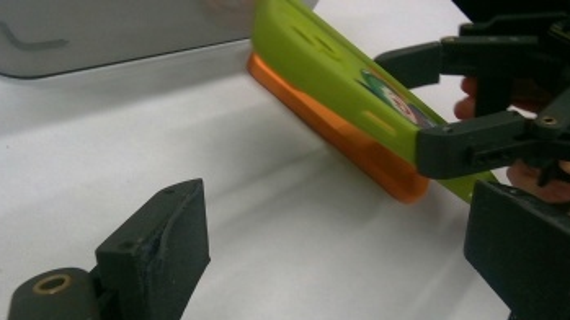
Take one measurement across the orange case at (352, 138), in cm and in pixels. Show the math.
True size: about 14.8 cm
Endpoints: (252, 54), (421, 196)
Apparent size = sqrt((421 - 252)^2 + (196 - 54)^2) = 221 px
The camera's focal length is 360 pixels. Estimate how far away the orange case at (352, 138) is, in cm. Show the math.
Distance from the camera = focal length * true size / apparent size = 360 * 14.8 / 221 = 24.1 cm
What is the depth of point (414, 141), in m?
0.148
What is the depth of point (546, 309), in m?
0.073
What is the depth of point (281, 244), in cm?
18.8
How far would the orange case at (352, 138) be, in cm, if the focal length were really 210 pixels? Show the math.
Distance from the camera = focal length * true size / apparent size = 210 * 14.8 / 221 = 14.1 cm
